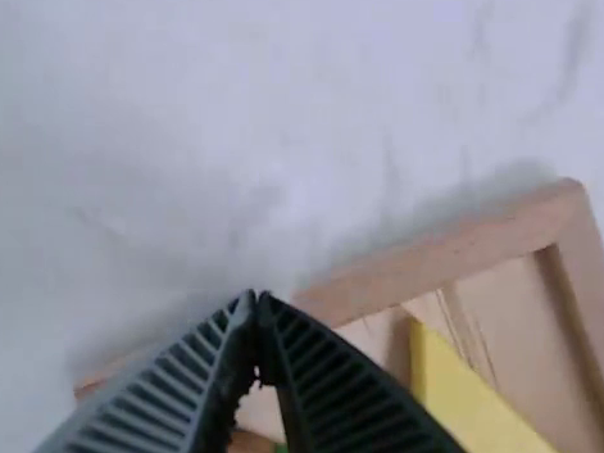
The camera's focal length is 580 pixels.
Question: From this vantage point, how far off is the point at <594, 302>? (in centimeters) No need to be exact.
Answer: 13 centimeters

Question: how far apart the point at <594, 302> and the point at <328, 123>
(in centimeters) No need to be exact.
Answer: 7 centimeters

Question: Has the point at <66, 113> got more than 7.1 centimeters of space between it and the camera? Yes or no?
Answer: yes

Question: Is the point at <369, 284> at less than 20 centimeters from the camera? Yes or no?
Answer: yes

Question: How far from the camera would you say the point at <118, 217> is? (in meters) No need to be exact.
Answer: 0.13 meters

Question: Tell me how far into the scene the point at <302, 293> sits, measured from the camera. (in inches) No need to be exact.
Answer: 5 inches

